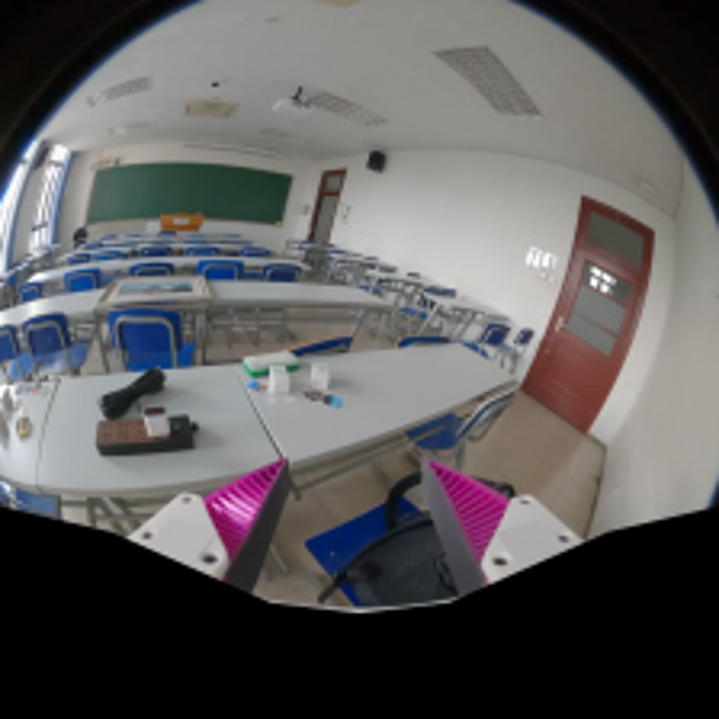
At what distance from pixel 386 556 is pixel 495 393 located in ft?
2.829

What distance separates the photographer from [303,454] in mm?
540

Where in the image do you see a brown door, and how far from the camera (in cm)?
[325,210], 626.2 cm

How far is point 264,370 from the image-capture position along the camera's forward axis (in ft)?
2.463

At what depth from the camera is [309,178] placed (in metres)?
6.560

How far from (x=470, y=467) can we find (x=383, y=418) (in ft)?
4.911

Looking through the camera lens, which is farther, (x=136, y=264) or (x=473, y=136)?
(x=473, y=136)

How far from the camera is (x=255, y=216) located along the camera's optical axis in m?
6.260

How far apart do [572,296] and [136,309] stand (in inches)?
162.83

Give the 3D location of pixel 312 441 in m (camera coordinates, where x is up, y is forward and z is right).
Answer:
(-0.179, 0.584, -0.101)

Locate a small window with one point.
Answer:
(595, 306)

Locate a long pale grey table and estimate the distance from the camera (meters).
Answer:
[354, 402], 0.757 meters

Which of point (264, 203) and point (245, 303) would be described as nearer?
point (245, 303)

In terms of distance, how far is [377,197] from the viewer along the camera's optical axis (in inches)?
193.62

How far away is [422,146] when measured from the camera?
3736 millimetres

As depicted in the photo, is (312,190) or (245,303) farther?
(312,190)

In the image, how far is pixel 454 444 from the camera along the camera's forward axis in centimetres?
116.0

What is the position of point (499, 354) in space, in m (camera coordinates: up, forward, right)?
(0.053, 3.543, 1.916)

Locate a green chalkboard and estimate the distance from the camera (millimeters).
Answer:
(187, 194), 4782 millimeters

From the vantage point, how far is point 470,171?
3.401 meters

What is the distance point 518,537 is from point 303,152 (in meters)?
7.649
